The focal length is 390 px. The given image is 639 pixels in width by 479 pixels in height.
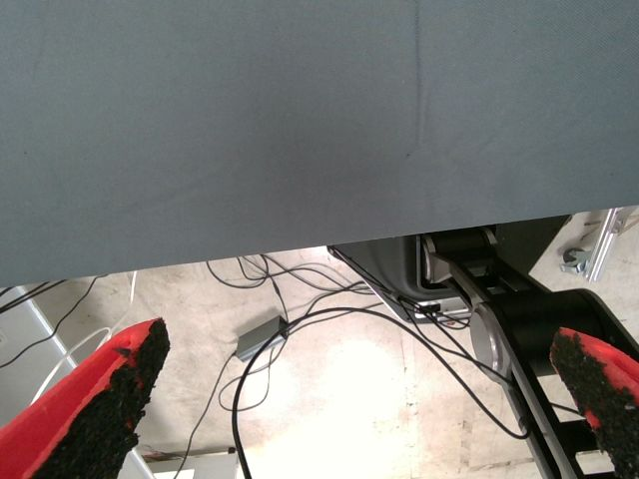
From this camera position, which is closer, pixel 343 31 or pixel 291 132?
pixel 343 31

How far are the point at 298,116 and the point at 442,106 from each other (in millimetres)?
97

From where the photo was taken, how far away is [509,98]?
0.259 metres

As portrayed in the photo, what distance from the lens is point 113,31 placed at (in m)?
0.229

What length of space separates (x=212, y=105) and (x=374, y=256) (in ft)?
2.332

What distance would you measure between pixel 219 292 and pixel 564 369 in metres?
1.316

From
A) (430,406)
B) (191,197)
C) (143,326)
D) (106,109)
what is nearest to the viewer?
(143,326)

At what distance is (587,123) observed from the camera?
270mm

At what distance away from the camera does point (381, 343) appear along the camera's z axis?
1.422 meters

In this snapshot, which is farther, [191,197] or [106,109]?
[191,197]

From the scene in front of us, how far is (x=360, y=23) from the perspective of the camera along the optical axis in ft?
0.764

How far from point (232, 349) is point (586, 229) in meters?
1.280

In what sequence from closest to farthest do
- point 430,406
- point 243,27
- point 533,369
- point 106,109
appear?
point 243,27 < point 106,109 < point 533,369 < point 430,406

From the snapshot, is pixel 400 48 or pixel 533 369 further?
pixel 533 369

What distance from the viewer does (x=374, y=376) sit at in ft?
4.958

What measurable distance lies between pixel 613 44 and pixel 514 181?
0.100 metres

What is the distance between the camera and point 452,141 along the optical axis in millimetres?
273

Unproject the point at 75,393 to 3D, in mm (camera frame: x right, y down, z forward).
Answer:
(-44, 26, 68)

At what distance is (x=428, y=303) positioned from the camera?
98.8 centimetres

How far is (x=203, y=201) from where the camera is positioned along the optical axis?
28.9 cm

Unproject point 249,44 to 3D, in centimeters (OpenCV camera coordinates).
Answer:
(-4.7, -12.2, 23.6)

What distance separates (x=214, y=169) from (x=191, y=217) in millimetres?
44

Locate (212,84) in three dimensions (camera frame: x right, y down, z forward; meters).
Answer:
(-0.073, -0.102, 0.247)
